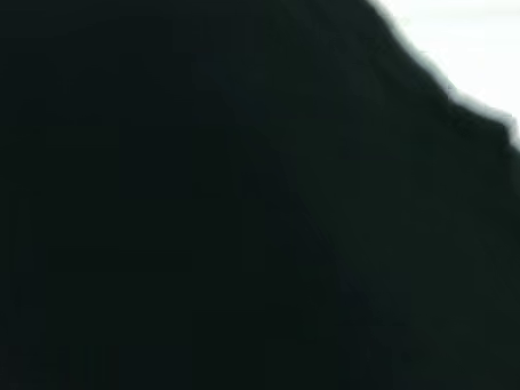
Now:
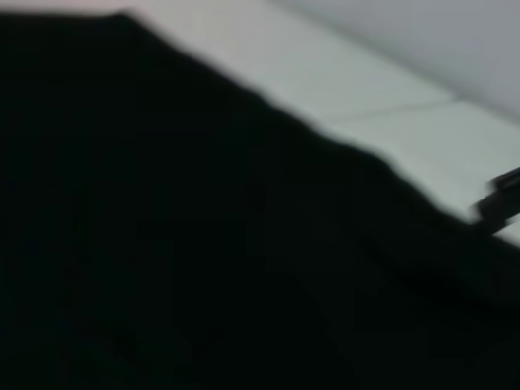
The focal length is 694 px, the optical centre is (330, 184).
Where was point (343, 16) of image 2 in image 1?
out of view
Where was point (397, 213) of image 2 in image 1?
[478, 161]
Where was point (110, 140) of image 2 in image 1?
out of view
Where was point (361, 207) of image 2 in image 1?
[438, 146]
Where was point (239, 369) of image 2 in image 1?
out of view
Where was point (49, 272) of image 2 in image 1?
[22, 196]
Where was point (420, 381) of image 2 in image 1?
out of view
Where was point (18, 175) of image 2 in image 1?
[18, 27]
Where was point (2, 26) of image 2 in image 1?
out of view
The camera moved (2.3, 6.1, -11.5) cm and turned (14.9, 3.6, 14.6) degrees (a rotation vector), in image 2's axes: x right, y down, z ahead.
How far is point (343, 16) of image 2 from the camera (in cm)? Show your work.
In image 1: out of view, so can't triangulate
Estimated depth ≈ 110.9 cm
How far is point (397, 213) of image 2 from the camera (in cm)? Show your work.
In image 1: (478, 161)
Lens distortion: small
Without the rotation = (478, 161) rotated by (-14.9, -3.6, -14.6) degrees = (448, 310)
Parallax in y = 310 − 213 = 97 px
Pixels from centre = 310 − 184 = 126 px
Depth = (focal length × move down − pixels from centre × move ahead) / parallax = (694 × 6.1 − 126 × (-11.5)) / 97 = (4233.4 − (-1449)) / 97 = 5682.4 / 97 = 58.6 cm
